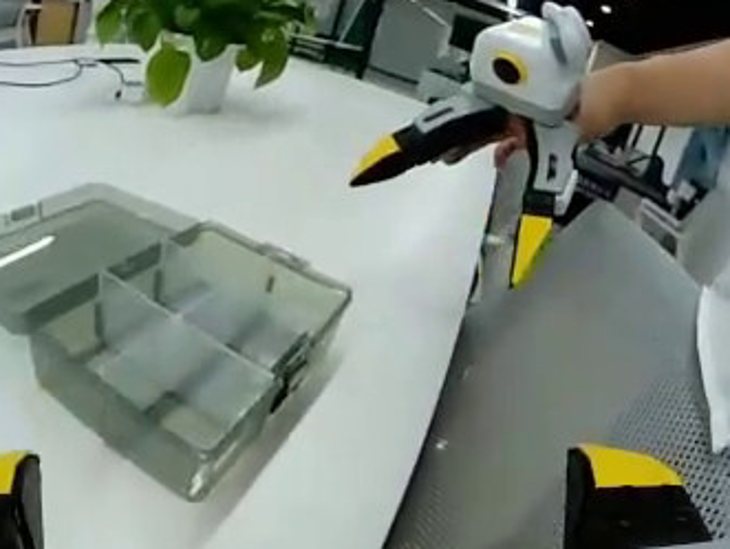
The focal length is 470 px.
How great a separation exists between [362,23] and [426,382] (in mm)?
2084

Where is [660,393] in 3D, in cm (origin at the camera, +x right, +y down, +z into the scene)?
(14.4, 5.8, 18.6)

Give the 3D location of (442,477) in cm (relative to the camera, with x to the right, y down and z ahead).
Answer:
(4.8, 11.8, 25.3)

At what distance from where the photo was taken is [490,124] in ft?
1.117

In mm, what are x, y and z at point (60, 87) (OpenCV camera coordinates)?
(-527, -332, 641)

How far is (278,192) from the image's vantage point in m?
0.516

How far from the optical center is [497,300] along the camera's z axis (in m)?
0.399

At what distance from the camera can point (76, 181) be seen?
1.266 feet

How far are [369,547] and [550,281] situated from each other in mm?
244

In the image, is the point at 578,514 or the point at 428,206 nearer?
the point at 578,514

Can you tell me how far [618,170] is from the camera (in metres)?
2.704

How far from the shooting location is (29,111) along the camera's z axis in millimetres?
505

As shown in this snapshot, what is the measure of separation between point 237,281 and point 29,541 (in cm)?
25.7

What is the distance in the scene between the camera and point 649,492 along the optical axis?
0.080 m

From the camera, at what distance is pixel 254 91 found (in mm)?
986

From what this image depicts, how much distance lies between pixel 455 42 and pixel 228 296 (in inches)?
230.96

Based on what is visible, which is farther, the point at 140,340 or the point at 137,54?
the point at 137,54

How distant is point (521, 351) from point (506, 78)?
7.51 inches

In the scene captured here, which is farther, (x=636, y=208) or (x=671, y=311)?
(x=636, y=208)

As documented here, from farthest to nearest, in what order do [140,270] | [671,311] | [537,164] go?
[537,164]
[140,270]
[671,311]

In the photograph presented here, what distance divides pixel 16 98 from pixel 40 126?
6.21 inches

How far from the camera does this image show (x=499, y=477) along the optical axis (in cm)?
22.4

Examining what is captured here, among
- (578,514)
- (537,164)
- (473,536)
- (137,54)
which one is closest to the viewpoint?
(578,514)
